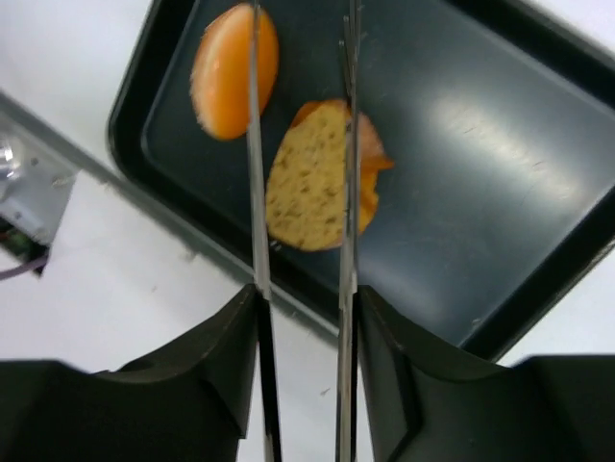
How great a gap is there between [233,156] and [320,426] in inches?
9.80

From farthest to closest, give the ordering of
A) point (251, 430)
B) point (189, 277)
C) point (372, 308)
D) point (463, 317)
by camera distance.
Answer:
1. point (251, 430)
2. point (189, 277)
3. point (463, 317)
4. point (372, 308)

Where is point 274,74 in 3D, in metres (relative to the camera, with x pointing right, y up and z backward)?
(-0.028, 0.110, -0.258)

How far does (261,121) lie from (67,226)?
21.2 centimetres

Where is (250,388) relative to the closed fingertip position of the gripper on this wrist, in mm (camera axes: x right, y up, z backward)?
(-19, -29, 23)

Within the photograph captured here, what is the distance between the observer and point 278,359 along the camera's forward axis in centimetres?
33.2

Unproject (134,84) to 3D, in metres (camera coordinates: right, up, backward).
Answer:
(-0.135, 0.113, -0.280)

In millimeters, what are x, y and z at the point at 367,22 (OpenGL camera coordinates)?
(35, 142, -250)

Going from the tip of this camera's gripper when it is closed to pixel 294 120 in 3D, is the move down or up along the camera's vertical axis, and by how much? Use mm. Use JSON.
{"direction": "up", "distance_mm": 100}

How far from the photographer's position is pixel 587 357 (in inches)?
1.37

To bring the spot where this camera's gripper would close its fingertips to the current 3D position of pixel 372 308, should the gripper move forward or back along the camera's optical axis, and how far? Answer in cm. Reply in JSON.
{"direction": "back", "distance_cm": 3.4}

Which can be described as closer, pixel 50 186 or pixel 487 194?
pixel 487 194

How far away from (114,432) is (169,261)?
0.987ft

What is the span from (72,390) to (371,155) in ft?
0.782

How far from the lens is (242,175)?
0.299m

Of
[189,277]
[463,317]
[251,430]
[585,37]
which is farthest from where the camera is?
[251,430]

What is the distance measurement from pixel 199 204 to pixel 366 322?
8.83 inches

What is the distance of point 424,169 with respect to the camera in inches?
10.47

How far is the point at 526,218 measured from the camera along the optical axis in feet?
0.848

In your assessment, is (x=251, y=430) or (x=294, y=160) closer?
(x=294, y=160)

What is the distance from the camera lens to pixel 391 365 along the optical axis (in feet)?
0.282

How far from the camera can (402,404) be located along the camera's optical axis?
3.02 inches

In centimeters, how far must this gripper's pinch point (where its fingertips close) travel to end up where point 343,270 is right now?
14.2

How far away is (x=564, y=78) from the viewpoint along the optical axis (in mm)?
232

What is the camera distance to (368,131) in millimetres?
257

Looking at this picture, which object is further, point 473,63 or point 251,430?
point 251,430

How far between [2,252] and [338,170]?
0.357 meters
